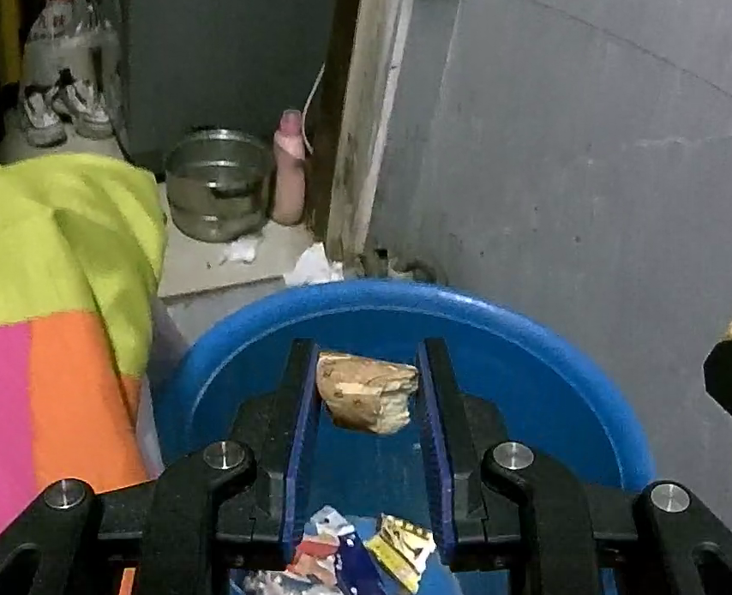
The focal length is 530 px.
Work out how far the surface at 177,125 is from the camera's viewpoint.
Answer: 102.7 centimetres
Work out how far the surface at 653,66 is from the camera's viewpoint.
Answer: 47.7 centimetres
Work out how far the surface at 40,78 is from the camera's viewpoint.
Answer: 117.5 centimetres
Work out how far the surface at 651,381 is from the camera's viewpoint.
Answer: 58.4 centimetres
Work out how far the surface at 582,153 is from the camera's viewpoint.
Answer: 60.5 centimetres
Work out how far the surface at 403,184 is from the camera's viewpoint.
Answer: 93.9 centimetres
